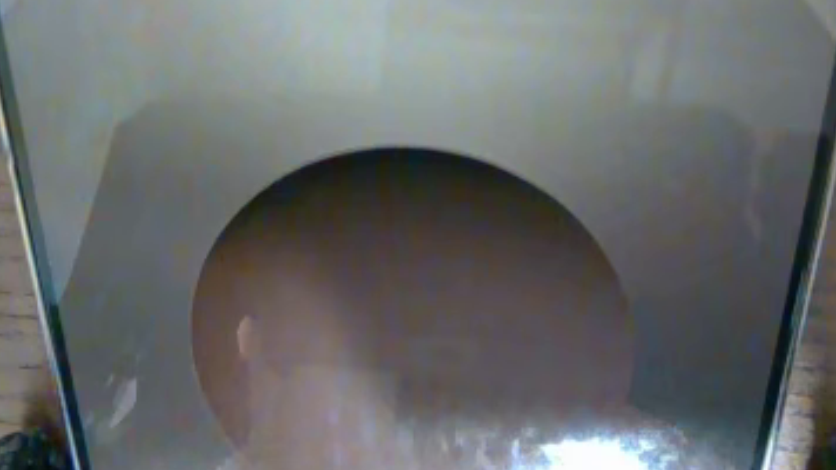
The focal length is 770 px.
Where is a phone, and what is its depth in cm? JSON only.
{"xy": [402, 142], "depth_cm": 7.6}
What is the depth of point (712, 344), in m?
0.084
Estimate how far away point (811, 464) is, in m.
0.095
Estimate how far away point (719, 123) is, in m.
0.075
